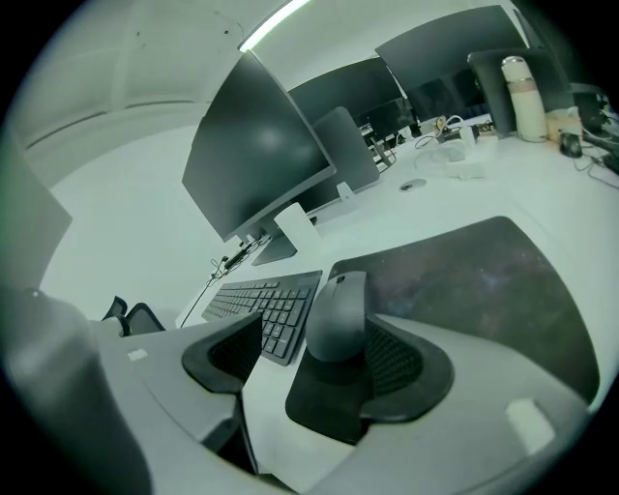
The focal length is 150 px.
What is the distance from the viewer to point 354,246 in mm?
247

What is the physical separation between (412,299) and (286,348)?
14.2 centimetres

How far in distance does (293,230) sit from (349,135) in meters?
0.311

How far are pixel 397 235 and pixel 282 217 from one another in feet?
0.704

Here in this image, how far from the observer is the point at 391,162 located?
19.77 inches

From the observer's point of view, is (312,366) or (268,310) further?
(268,310)

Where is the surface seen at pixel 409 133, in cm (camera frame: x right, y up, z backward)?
(61.1, 68.4, -66.8)

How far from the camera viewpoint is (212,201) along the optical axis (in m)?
0.434

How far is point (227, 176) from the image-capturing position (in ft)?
1.118

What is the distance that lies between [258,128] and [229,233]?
1.260 feet

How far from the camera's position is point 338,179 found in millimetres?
438

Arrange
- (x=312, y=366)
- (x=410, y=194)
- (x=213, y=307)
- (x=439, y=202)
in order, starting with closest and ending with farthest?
(x=312, y=366) < (x=439, y=202) < (x=410, y=194) < (x=213, y=307)

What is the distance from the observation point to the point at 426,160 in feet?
1.143

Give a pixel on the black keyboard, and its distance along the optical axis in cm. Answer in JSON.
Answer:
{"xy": [263, 302], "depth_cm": 23.5}

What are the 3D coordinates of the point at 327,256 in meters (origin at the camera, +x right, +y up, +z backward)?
(0.031, -0.023, -0.269)

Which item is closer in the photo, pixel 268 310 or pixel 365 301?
pixel 365 301

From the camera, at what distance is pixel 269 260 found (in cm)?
41.0

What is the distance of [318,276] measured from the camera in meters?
0.211

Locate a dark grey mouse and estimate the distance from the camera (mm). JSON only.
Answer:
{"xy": [337, 312], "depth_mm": 122}
